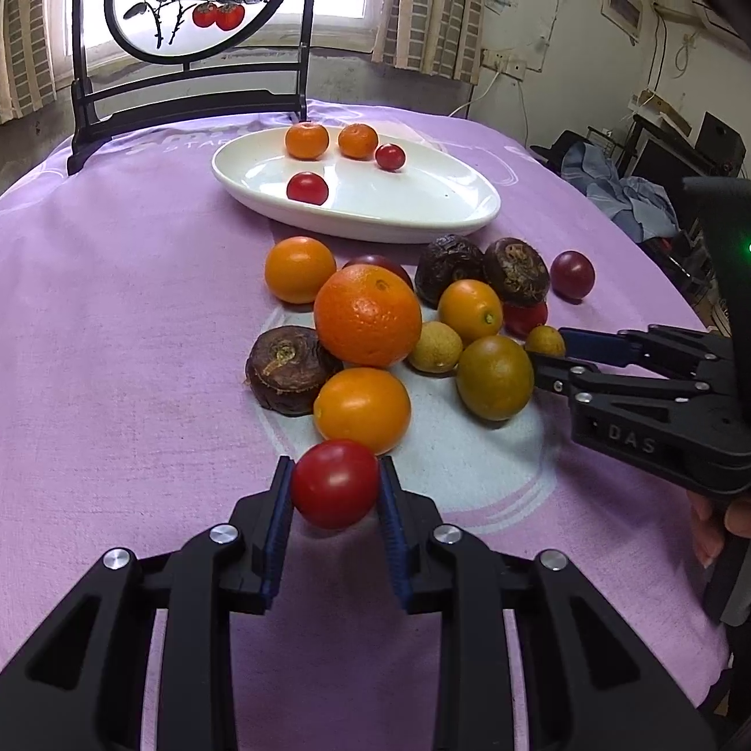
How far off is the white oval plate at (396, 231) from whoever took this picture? 20.4 cm.
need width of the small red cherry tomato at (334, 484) 2.8 cm.
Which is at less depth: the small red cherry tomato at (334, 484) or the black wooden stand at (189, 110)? The small red cherry tomato.
